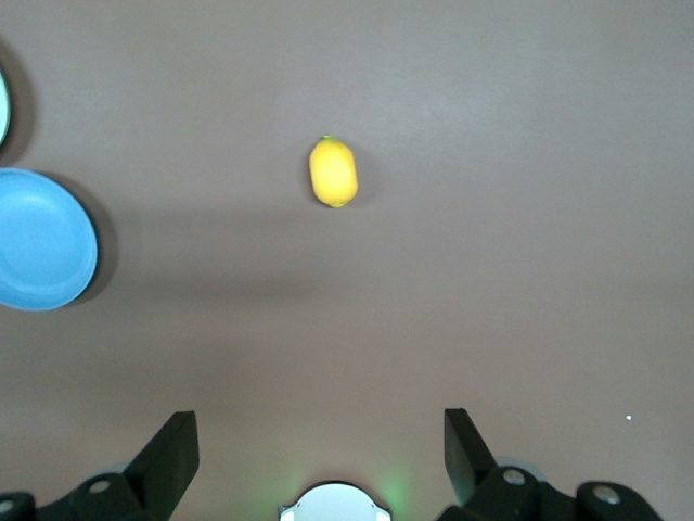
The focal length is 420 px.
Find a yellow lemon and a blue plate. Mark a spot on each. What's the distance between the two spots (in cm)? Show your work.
Yellow lemon: at (331, 162), depth ≈ 50.7 cm
Blue plate: at (47, 230), depth ≈ 58.2 cm
Gap in the image plane ≈ 40.9 cm
Depth gap = 58.2 - 50.7 = 7.5 cm
Distance = √(gap in the image plane² + depth gap²) = √(40.9² + 7.5²) = 41.6 cm
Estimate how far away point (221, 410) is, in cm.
66.6
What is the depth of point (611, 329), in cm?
63.2
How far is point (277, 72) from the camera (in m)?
0.54
